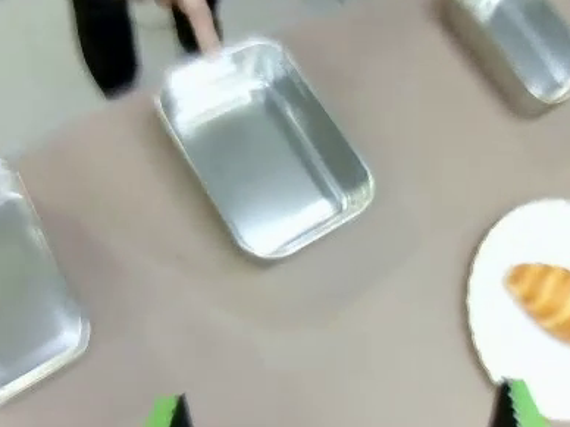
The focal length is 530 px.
Prompt: Please verify whether the lens is less than 25 centimeters from the surface at (341, 150).
Response: nope

Prompt: What's the distance to the surface at (69, 19) from the camera position? (Unit: cm)
Response: The camera is 155.3 centimeters from the surface at (69, 19).

Prompt: Say the depth of the surface at (188, 358). (Unit: cm)
Response: That's 42.5 centimeters.

Prompt: From where this photo was taken, how far away is the surface at (72, 197)? (Unit: cm)
Response: Roughly 45.2 centimeters.

Prompt: Estimate how far from the lens the surface at (107, 234) is. (Unit: cm)
Response: I'd say 44.7 centimeters.

